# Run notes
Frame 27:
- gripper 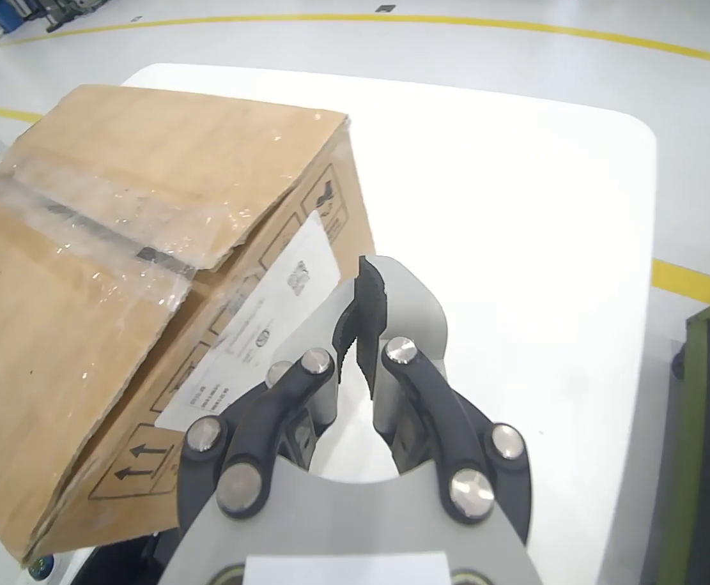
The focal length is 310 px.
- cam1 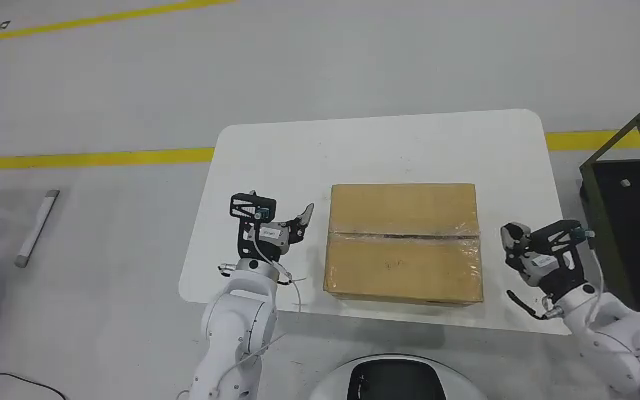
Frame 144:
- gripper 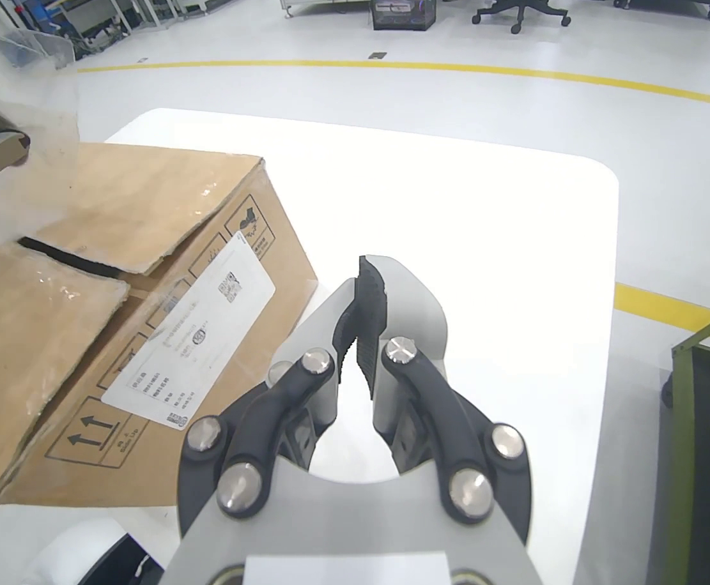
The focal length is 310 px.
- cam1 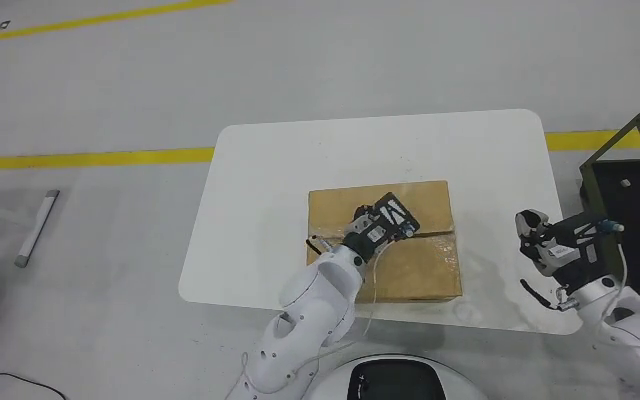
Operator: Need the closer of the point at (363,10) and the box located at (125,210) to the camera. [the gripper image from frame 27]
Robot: box located at (125,210)
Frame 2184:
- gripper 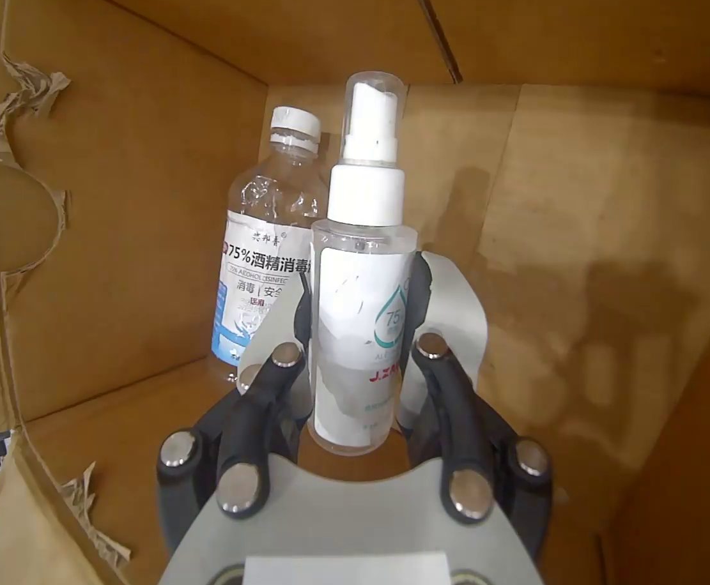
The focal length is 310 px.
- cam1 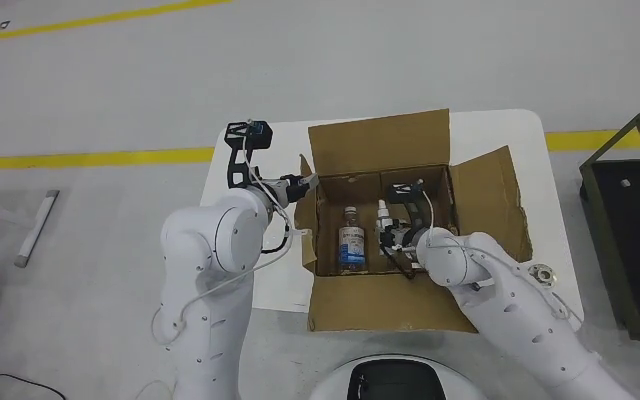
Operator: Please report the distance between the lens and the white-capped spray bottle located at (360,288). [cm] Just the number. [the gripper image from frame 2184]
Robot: 9.6
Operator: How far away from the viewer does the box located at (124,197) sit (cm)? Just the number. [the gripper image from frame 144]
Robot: 22.2
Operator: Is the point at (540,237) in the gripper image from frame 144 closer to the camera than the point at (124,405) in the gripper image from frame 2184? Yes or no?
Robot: No
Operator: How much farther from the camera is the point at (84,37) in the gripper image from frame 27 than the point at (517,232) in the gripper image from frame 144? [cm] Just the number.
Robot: 244.6
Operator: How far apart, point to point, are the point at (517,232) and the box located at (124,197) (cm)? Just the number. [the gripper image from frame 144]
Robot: 37.9
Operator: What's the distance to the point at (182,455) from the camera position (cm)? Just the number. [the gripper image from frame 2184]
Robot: 6.9
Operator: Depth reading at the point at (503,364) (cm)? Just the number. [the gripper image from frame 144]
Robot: 27.4
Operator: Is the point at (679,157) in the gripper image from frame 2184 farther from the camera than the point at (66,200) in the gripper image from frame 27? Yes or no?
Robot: No
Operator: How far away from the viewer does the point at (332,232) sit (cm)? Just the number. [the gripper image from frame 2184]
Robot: 9.7
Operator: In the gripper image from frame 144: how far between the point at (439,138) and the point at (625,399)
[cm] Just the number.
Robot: 81.8
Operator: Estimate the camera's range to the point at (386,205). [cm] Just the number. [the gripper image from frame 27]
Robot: 35.0
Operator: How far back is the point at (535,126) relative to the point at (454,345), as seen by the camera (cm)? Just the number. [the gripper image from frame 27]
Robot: 9.4
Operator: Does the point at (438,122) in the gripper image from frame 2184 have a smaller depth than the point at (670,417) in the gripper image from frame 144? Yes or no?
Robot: Yes
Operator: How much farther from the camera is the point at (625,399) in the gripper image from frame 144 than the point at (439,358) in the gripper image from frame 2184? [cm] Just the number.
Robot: 66.6
